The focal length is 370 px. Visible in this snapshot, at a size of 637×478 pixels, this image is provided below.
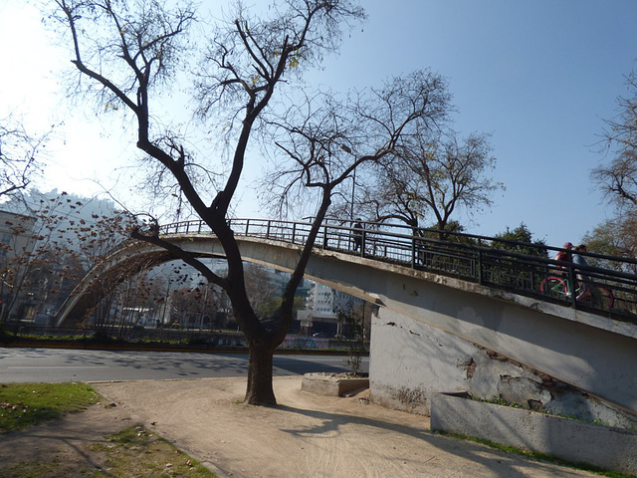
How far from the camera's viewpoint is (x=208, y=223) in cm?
1028

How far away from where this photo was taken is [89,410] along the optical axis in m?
7.84

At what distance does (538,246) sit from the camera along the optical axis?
7668 mm

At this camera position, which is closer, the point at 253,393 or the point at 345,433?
the point at 345,433

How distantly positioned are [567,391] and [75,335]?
29948 millimetres

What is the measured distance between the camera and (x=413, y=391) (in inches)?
412

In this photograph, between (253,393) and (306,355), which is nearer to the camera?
(253,393)

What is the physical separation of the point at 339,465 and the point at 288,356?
2466 centimetres

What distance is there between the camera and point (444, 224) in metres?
18.0

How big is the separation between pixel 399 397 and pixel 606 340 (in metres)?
5.65

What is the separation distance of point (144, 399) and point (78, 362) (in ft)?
29.4

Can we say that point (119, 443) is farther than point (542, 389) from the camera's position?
No

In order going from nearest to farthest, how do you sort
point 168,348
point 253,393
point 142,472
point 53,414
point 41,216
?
point 142,472
point 53,414
point 253,393
point 41,216
point 168,348

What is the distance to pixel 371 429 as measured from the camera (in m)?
7.66

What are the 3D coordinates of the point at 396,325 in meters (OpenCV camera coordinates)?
(2.39, 2.63, 11.38)

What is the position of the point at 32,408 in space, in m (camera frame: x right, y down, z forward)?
(-5.58, 3.31, 7.25)

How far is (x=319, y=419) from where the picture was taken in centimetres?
845

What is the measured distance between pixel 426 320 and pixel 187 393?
702cm

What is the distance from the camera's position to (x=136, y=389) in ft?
35.1

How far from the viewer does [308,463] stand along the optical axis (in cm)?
560

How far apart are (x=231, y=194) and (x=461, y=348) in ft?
24.4

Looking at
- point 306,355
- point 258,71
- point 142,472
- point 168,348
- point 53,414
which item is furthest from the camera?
point 306,355

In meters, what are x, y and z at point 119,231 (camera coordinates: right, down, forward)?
(-10.05, -0.38, 18.84)
